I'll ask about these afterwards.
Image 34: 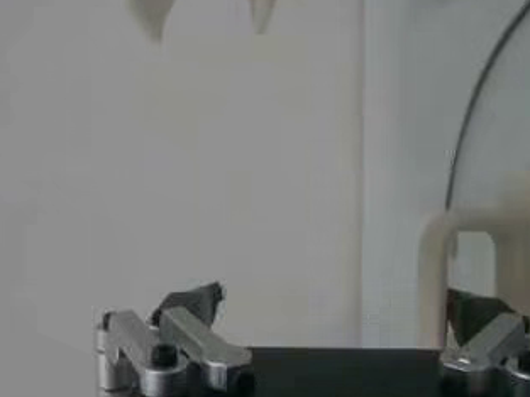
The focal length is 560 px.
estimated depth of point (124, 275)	57.6cm.
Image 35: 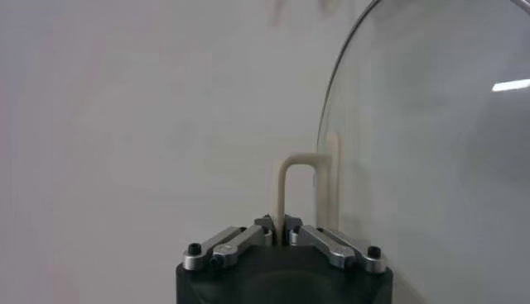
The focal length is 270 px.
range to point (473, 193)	28.4cm.
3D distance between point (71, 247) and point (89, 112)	28.1cm.
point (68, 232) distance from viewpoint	55.6cm.
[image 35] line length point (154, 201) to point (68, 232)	19.9cm.
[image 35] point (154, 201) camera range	53.9cm.
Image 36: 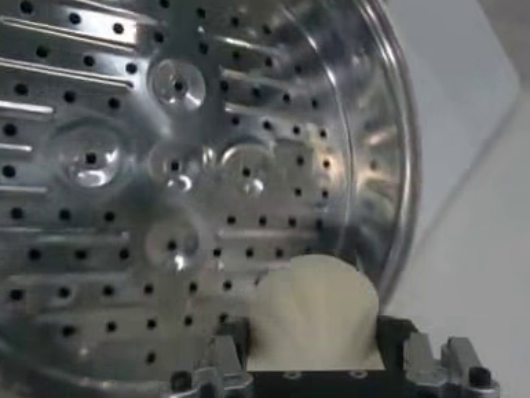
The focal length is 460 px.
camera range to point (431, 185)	60.2cm.
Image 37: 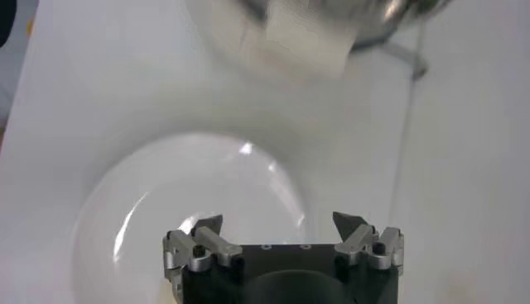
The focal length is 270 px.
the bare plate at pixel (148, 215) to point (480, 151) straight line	63.6cm.
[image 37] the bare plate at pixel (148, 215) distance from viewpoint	36.6cm.
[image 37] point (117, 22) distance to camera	35.7cm.
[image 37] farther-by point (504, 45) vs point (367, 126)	9.7cm.
